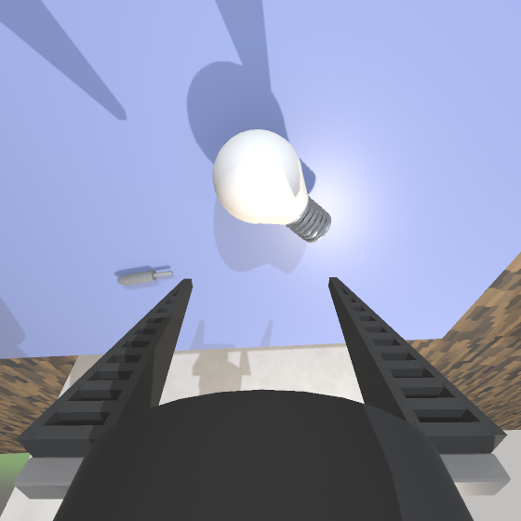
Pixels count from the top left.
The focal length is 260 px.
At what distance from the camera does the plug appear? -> ~24.7 centimetres
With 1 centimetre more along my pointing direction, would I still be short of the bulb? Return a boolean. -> true
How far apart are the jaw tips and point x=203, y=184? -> ~9.5 centimetres
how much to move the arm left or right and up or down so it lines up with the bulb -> right by 0.4 centimetres, up by 4.7 centimetres
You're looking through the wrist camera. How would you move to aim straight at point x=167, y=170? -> left by 6.5 centimetres, up by 4.3 centimetres
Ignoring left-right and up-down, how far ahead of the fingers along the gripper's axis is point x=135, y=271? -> ~9.8 centimetres
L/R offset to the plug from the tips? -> left by 11.2 centimetres
